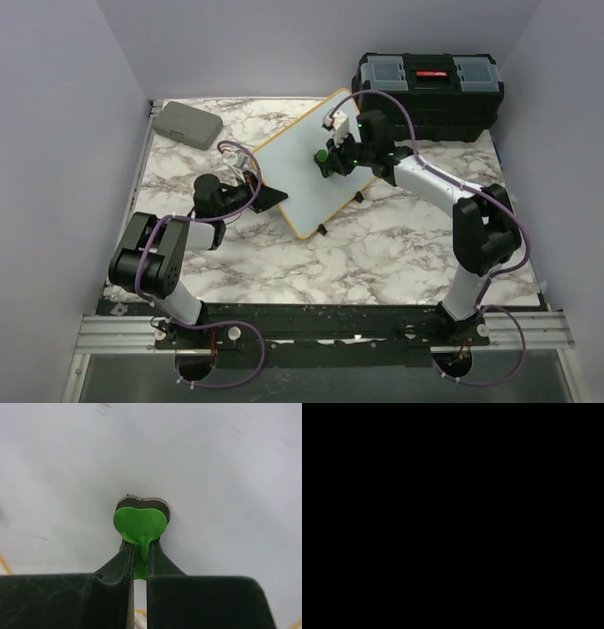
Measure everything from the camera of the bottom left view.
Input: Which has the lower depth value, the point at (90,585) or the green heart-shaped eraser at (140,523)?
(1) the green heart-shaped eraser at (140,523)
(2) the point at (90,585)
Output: 2
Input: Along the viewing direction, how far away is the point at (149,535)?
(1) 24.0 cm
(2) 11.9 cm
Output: 2
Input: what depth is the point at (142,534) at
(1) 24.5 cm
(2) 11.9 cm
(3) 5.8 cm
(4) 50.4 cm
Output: 2
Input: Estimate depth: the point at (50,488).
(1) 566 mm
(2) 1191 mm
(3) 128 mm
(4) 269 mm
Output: 3
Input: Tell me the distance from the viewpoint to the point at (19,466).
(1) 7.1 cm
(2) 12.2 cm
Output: 2
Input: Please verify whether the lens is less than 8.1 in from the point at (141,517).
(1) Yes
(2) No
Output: 1
